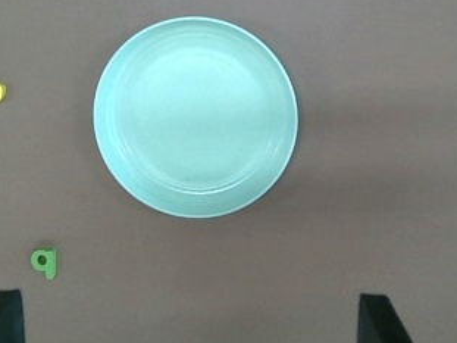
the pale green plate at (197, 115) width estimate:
20.0 centimetres
